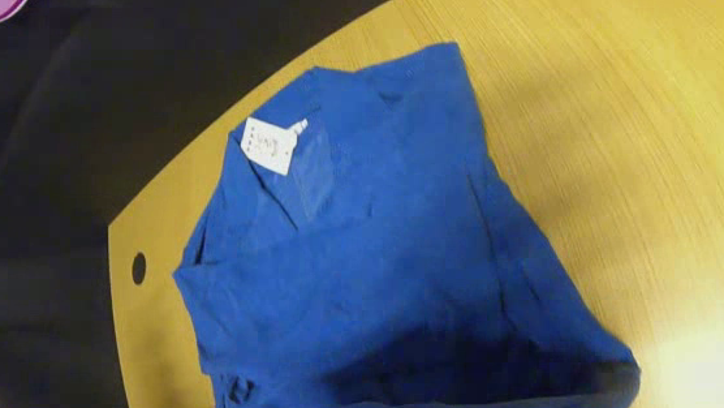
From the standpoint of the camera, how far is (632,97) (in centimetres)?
25.7

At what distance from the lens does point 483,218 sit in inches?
11.59

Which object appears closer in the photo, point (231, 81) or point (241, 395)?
point (241, 395)

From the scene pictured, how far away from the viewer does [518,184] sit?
0.962ft

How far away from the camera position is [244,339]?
1.319 ft

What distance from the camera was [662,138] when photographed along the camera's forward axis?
9.35 inches

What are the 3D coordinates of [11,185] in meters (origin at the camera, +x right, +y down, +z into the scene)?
(-0.475, -0.058, 0.427)

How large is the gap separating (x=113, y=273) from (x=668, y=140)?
825 millimetres

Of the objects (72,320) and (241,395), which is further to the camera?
(72,320)

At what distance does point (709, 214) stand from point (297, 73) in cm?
43.5

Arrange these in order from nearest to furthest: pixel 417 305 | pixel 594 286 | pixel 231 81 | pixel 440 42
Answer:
pixel 594 286
pixel 417 305
pixel 440 42
pixel 231 81

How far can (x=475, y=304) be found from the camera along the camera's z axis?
0.899ft

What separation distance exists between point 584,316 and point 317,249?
235 mm

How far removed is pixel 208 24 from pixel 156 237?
37.8 centimetres

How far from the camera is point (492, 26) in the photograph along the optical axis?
0.342 m

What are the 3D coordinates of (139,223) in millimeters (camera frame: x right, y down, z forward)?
(-366, 23, 625)

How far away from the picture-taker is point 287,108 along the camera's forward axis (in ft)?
1.436
